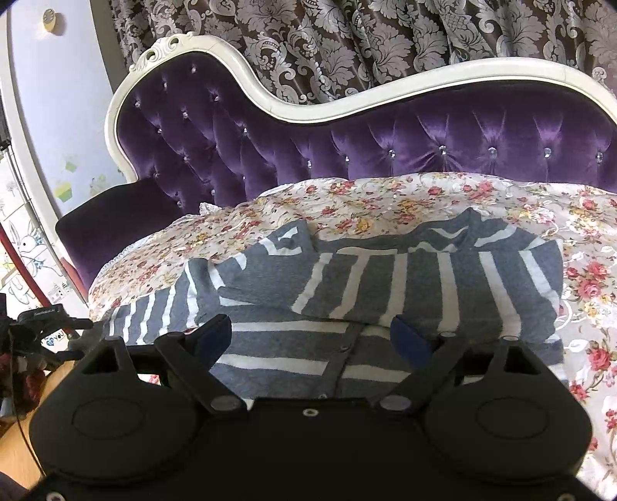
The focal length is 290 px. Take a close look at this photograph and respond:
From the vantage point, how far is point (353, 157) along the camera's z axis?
527 millimetres

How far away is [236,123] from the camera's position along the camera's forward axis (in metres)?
0.64

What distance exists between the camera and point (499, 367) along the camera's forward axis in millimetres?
64

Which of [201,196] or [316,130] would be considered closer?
[316,130]

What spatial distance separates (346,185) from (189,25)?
27.04 inches

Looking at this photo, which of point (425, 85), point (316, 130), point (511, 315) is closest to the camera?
point (511, 315)

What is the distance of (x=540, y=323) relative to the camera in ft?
0.50

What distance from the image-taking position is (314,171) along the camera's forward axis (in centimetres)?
59.7

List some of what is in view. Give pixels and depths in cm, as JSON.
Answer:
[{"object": "sweater", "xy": [386, 278], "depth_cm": 24.3}, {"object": "purple tufted sofa", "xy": [424, 135], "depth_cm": 42.1}]

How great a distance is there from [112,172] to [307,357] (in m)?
0.94

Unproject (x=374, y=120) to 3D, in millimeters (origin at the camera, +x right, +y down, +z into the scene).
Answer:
(112, -238, 471)

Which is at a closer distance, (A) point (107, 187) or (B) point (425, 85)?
(B) point (425, 85)

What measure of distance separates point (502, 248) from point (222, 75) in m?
0.70

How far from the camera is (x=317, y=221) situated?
0.43 m

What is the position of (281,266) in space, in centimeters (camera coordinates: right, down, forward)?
(-3.4, 1.4, 31.7)

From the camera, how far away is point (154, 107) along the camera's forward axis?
2.086 feet

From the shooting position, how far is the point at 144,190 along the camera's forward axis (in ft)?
2.25

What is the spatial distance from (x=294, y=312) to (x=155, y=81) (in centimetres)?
77.9
